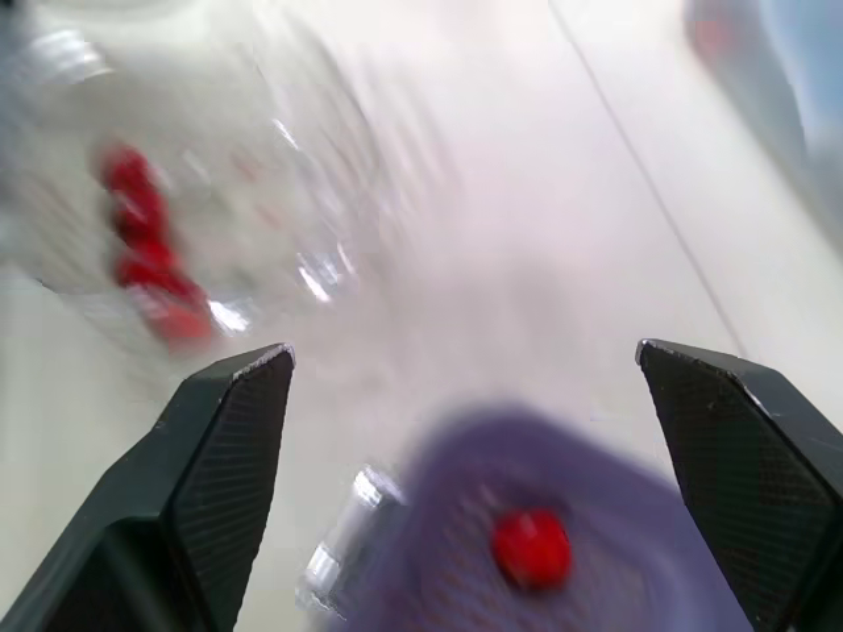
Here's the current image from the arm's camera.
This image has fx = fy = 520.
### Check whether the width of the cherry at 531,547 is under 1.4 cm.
No

